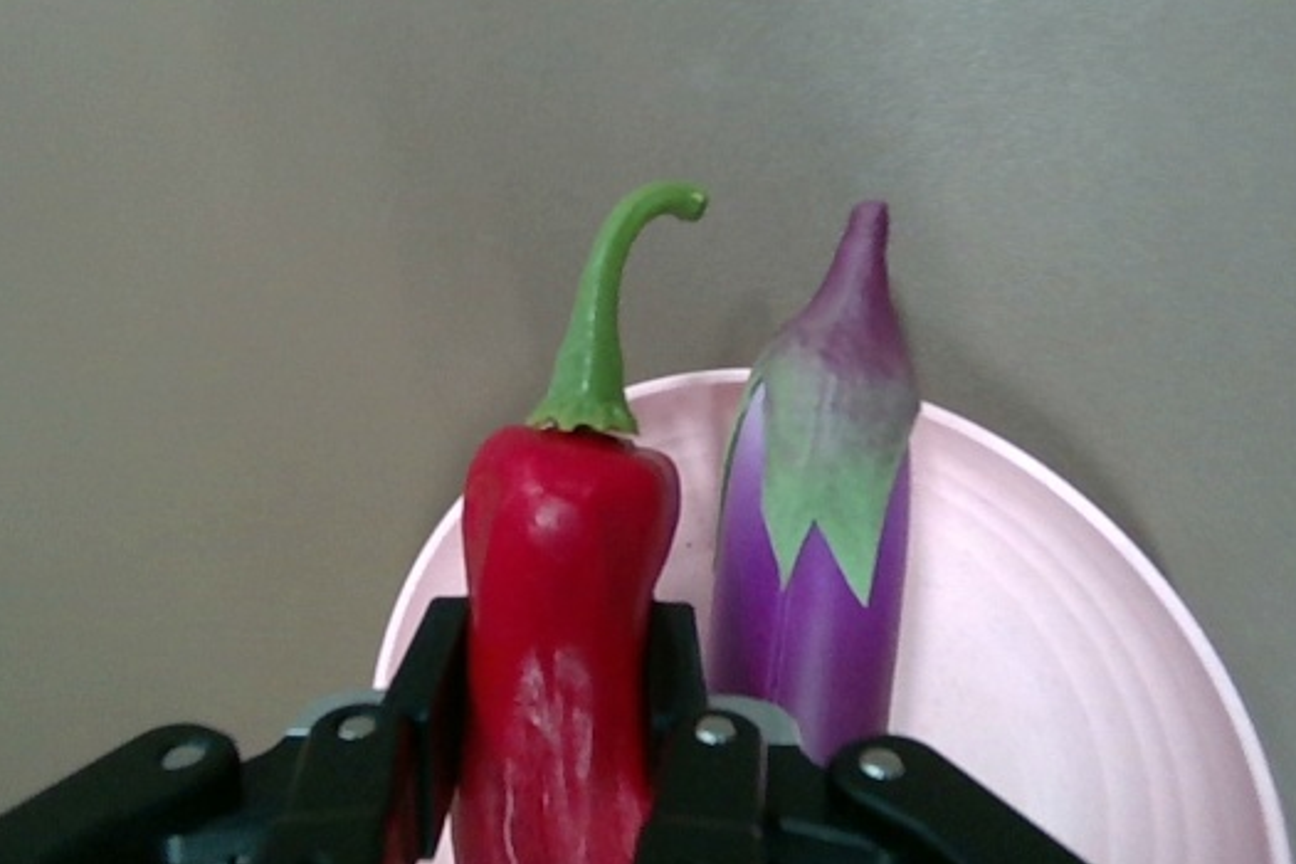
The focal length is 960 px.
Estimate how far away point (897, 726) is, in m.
0.212
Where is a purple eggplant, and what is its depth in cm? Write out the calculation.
Location: (813, 536)
Opposite edges: (726, 471), (908, 487)
Span in the image = sqrt((908 - 726)^2 + (487 - 471)^2) = 183 px
Actual span ≈ 3.4 cm
Distance from the camera = focal length * actual span / span in the image = 960 * 3.4 / 183 = 17.8 cm
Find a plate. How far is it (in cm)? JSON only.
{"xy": [1060, 672], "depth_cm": 19.9}
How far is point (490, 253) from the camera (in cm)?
26.6
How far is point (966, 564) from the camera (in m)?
0.207
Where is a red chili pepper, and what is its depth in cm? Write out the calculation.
Location: (571, 507)
Opposite edges: (465, 538), (665, 555)
Span in the image = sqrt((665 - 465)^2 + (555 - 538)^2) = 201 px
Actual span ≈ 3.0 cm
Distance from the camera = focal length * actual span / span in the image = 960 * 3.0 / 201 = 14.3 cm
